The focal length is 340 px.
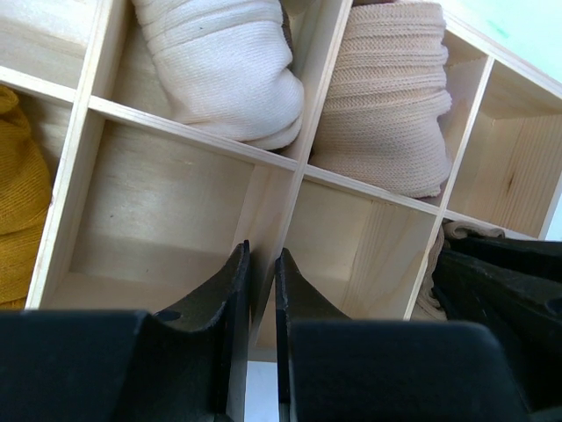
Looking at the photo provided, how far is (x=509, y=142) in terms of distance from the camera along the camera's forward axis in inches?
8.37

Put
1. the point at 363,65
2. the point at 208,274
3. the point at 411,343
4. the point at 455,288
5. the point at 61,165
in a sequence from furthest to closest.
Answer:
the point at 208,274, the point at 455,288, the point at 363,65, the point at 61,165, the point at 411,343

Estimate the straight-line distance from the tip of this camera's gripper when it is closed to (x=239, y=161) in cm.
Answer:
5.1

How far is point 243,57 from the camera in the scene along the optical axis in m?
0.12

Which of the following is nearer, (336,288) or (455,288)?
(455,288)

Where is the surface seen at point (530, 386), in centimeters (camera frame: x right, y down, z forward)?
(9.0, 6.2, 12.2)

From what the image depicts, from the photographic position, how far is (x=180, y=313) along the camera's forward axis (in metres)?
0.08

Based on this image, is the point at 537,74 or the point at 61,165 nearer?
the point at 61,165

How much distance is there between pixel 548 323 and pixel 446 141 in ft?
0.28

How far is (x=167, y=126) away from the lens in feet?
0.38

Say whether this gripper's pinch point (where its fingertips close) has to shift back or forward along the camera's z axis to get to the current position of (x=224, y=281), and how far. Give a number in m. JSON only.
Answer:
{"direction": "back", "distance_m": 0.049}

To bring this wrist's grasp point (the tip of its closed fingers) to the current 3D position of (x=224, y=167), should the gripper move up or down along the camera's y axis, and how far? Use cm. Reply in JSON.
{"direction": "up", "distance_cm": 4.0}

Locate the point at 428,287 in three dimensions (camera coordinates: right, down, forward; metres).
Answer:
(0.073, 0.036, 0.168)

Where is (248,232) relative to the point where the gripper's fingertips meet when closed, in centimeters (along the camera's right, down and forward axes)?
(-0.9, -0.9, 1.4)

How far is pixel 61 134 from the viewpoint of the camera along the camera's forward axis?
5.62 inches

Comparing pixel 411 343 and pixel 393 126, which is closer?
pixel 411 343

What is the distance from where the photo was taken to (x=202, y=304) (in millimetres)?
84

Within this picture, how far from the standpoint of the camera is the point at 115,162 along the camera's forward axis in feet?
0.51

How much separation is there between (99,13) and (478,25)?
0.21 meters

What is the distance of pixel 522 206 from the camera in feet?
0.65

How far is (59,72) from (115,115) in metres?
0.05

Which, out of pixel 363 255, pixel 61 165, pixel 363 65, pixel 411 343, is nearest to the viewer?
pixel 411 343

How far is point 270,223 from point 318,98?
5.2cm

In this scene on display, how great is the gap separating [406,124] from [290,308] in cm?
9.6

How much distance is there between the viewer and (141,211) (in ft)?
0.53

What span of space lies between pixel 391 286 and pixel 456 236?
0.133 ft

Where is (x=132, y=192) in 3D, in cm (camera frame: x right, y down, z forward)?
(-6.9, -0.9, 15.9)
